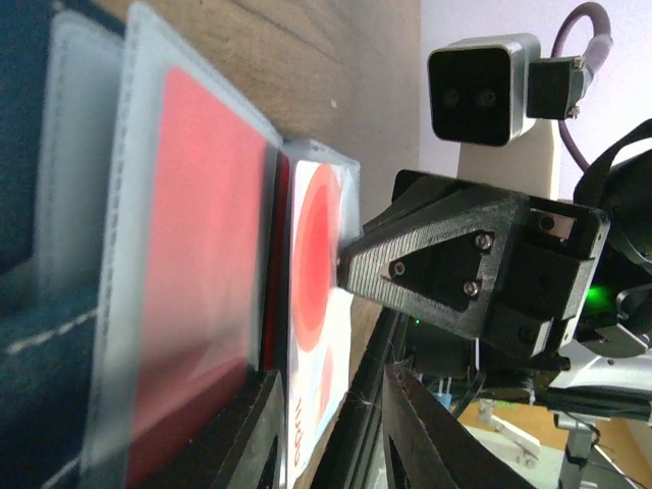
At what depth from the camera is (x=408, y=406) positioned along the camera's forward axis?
0.07 meters

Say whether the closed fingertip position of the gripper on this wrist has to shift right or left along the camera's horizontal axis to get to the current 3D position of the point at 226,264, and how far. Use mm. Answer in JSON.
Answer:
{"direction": "left", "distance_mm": 24}

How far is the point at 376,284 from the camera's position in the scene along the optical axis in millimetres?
148

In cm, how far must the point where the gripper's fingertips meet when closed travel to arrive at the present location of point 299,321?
2.3

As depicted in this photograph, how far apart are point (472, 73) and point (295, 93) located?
81mm

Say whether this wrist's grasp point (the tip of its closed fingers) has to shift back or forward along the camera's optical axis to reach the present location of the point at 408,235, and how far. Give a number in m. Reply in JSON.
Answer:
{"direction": "forward", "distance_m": 0.053}

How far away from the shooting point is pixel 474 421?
127.6cm

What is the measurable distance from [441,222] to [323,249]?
0.05 metres

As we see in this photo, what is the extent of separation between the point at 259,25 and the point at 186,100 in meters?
0.05

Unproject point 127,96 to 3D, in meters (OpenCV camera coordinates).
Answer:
(-0.032, -0.024, 0.063)

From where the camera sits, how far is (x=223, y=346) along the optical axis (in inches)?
3.63

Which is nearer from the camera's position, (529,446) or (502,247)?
(502,247)

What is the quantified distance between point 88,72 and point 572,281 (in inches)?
6.75

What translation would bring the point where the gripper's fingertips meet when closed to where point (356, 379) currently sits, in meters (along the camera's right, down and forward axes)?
(0.017, 0.055, 0.177)

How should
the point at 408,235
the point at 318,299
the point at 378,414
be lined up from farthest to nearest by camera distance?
1. the point at 378,414
2. the point at 408,235
3. the point at 318,299

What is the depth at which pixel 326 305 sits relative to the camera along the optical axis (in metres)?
0.14

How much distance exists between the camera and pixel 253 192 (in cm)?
10.2

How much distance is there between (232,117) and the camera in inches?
3.64

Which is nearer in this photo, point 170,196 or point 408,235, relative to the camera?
point 170,196

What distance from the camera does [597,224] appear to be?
0.514ft

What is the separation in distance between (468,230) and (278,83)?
9.0 cm

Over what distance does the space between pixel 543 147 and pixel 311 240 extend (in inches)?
5.02

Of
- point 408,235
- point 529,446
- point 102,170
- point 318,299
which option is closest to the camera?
point 102,170

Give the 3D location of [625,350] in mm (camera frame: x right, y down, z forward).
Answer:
(188, 66, 252)

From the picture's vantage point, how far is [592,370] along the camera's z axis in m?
0.35

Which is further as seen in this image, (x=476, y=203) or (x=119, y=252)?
(x=476, y=203)

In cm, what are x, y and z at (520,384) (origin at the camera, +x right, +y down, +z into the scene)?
(17.7, 12.8, 37.0)
